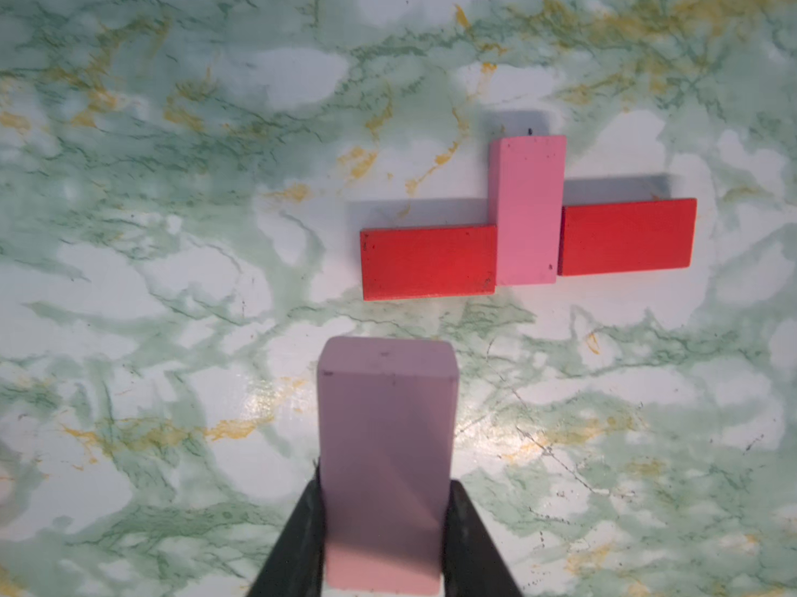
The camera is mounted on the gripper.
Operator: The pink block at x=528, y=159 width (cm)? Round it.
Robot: 3
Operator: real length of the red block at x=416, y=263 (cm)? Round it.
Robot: 6
